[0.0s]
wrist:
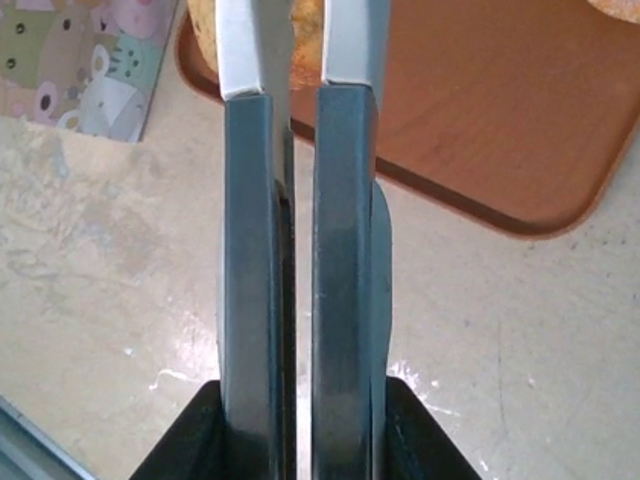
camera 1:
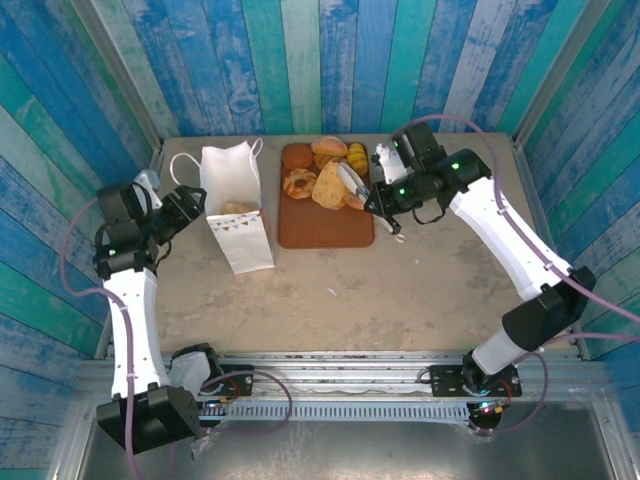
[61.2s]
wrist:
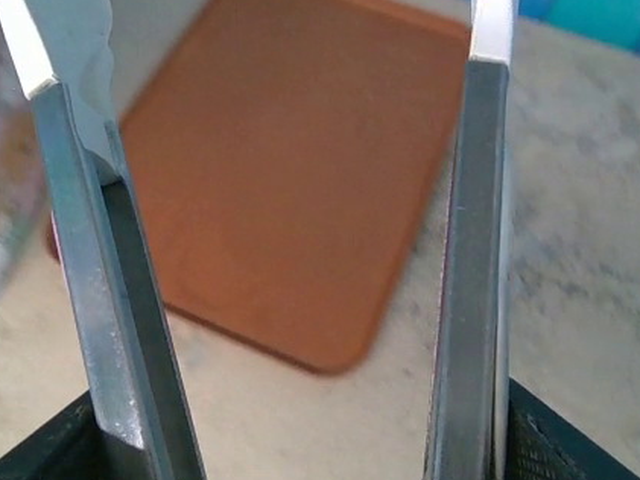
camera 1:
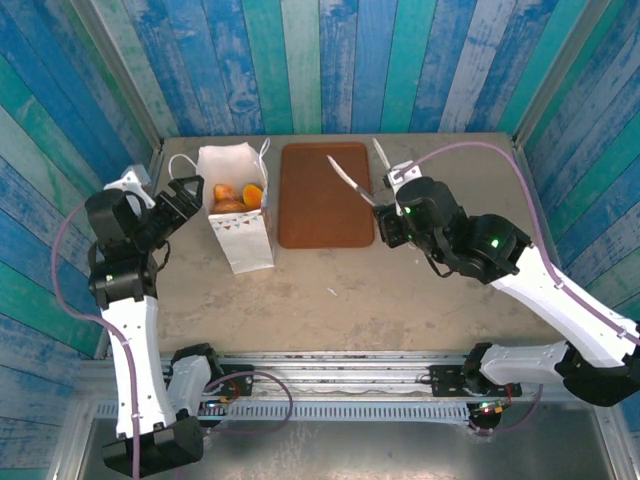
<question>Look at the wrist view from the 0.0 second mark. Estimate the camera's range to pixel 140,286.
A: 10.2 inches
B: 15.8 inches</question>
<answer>B</answer>
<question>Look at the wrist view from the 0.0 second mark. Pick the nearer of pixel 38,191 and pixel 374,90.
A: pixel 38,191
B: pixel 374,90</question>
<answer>B</answer>
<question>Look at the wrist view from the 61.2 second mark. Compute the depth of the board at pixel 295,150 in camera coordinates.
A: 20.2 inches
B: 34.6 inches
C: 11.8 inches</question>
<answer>A</answer>
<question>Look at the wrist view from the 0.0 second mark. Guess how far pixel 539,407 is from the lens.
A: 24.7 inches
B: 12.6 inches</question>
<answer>B</answer>
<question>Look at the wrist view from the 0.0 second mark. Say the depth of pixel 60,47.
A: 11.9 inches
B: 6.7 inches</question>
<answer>A</answer>
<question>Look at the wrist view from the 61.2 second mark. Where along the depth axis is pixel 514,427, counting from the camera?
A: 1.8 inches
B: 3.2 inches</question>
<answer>B</answer>
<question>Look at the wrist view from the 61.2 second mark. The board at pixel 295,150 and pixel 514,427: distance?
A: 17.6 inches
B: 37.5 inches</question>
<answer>A</answer>
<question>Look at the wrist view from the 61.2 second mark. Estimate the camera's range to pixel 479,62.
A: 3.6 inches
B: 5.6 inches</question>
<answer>A</answer>
